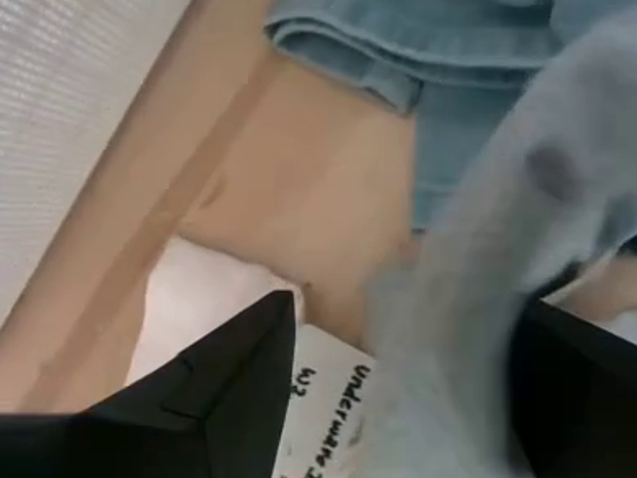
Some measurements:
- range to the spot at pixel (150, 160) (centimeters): 24.6
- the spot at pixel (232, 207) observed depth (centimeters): 23.7
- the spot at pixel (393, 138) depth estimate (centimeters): 22.4
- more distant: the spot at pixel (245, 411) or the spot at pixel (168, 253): spot at pixel (168, 253)
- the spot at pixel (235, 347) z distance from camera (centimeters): 7.7
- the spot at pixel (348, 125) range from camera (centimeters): 22.9
